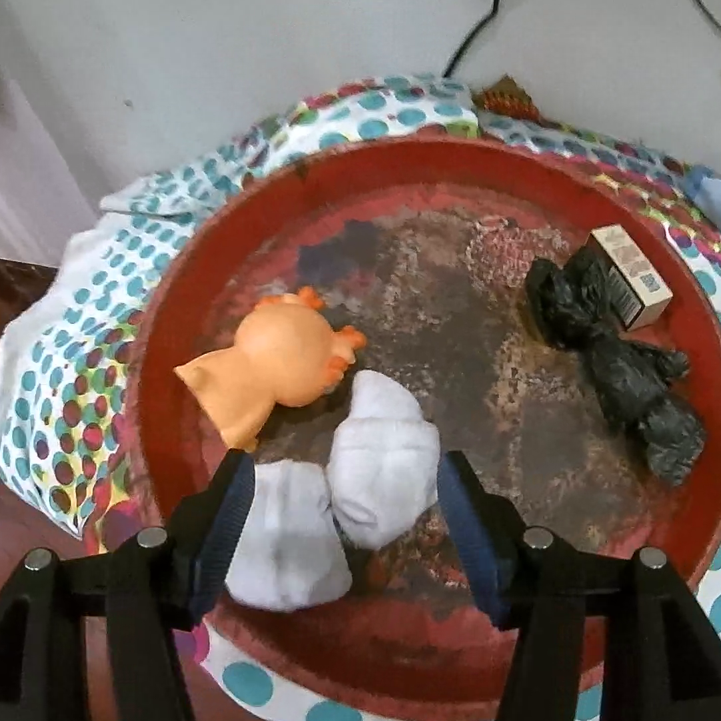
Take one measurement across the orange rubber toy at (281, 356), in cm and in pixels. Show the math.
Actual size ≈ 6.7 cm
Opposite edges: (204, 413), (328, 323)
Size in the image = √((328 - 204)² + (413 - 323)²) = 153 px
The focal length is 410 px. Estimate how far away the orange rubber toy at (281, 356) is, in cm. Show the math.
Depth = focal length · actual size / size in the image = 410 · 6.7 / 153 = 18.0 cm
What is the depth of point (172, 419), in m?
0.190
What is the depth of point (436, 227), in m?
0.260
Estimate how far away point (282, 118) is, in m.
0.405
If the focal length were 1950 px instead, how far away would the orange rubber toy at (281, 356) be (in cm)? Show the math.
Depth = focal length · actual size / size in the image = 1950 · 6.7 / 153 = 85.4 cm
